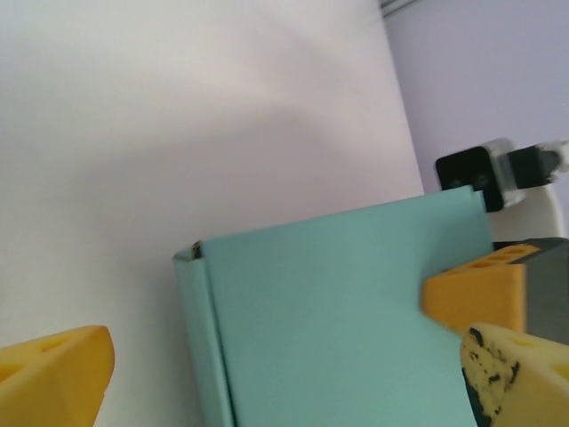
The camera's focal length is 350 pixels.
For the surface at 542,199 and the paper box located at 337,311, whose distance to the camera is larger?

the surface at 542,199

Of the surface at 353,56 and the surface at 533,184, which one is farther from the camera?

the surface at 353,56

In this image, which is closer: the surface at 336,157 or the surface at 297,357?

the surface at 297,357

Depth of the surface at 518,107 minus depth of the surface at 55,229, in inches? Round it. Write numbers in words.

seventeen inches

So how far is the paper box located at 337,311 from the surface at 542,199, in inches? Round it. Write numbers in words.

six inches

